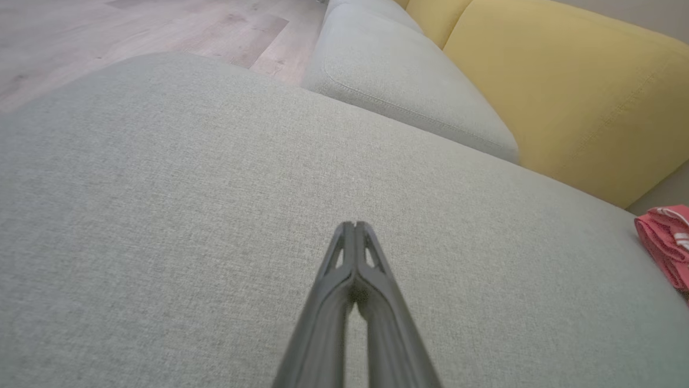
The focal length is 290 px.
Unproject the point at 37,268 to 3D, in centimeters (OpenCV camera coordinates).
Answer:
(-16.3, 3.9, 14.7)

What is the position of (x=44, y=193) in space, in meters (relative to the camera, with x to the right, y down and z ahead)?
(-0.190, 0.000, 0.179)

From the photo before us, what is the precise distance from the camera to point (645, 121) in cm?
57.2

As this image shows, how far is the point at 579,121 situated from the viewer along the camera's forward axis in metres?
0.643

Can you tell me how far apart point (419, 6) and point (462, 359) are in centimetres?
245.0

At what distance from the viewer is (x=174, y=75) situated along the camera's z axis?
13.47 inches

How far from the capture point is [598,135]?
0.614 meters

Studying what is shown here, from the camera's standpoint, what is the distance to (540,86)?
2.560ft

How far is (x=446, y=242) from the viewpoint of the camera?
0.256 meters

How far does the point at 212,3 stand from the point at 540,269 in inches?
89.64

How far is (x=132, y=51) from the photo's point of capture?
1.076 meters

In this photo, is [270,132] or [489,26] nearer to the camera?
[270,132]

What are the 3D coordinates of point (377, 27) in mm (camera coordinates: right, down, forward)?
(119, -600, 1048)

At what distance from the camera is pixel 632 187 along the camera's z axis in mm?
682

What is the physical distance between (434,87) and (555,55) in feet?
1.216

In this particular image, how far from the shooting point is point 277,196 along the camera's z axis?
0.234 meters

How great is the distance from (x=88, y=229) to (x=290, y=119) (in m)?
0.217

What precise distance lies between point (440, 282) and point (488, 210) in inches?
5.43

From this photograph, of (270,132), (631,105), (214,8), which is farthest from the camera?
(214,8)

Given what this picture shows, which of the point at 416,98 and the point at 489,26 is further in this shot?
the point at 489,26

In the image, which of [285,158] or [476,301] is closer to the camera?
[476,301]

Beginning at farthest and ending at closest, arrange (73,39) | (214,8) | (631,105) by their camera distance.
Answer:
(214,8)
(73,39)
(631,105)

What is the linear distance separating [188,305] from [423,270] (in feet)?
0.539
